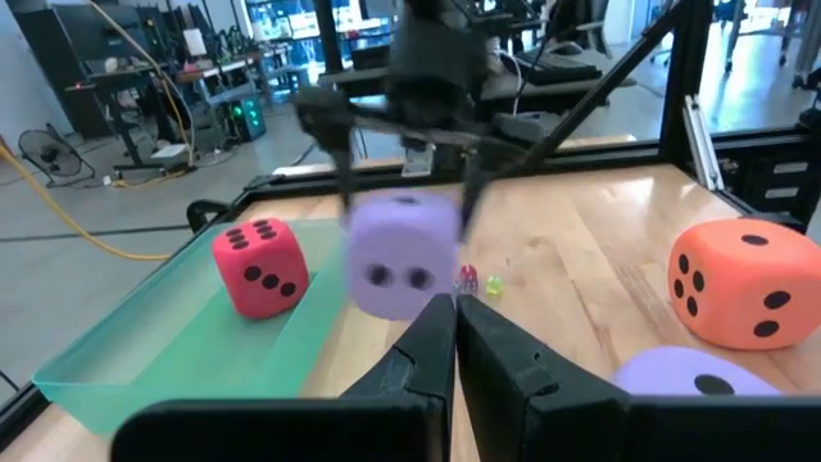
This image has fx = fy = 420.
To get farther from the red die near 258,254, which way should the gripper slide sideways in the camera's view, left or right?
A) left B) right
B
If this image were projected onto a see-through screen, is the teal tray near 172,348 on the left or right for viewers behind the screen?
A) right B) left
A
